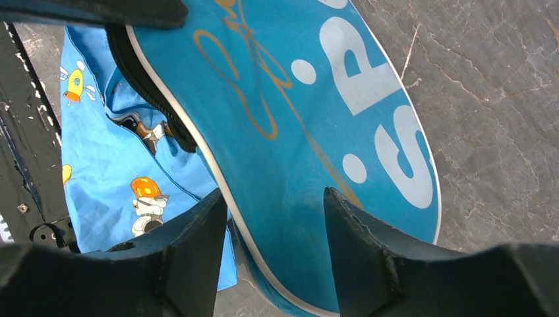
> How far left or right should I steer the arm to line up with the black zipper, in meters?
left: 0.065
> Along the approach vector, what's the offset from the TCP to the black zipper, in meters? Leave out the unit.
0.031
